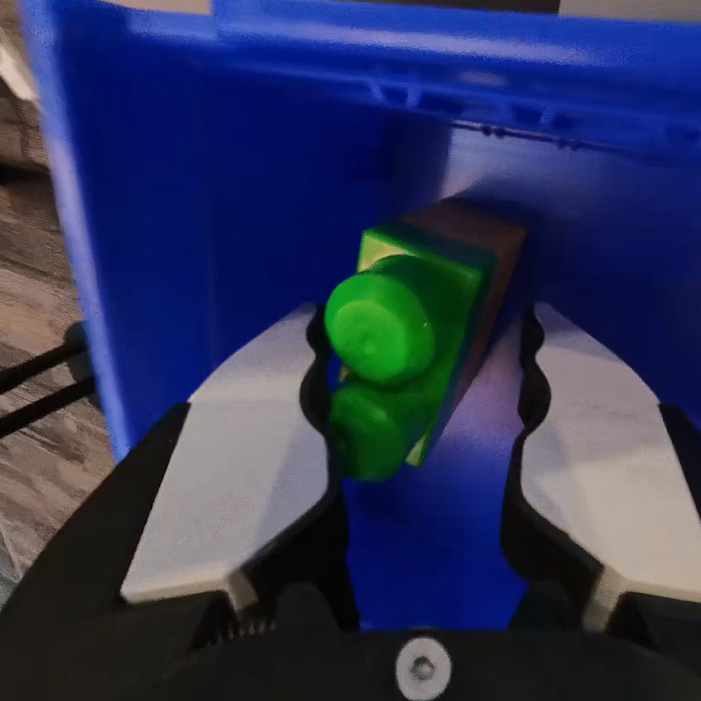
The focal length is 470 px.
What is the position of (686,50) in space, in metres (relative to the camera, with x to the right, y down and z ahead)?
(0.033, -0.029, 0.040)

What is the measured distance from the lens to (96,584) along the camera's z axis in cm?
6.8

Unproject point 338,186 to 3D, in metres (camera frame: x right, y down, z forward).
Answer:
(-0.001, -0.052, 0.147)

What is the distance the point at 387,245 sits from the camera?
0.11 m

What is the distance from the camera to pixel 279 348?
11.0cm

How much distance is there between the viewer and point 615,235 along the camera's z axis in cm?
13.2

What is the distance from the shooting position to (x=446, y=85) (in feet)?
0.22

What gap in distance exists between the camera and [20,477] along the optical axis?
2510mm

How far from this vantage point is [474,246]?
4.69 inches

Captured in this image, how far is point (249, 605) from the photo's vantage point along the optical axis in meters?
0.07

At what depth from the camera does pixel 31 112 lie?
4.633 feet

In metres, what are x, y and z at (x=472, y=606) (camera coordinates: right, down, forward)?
(0.055, 0.111, 0.197)
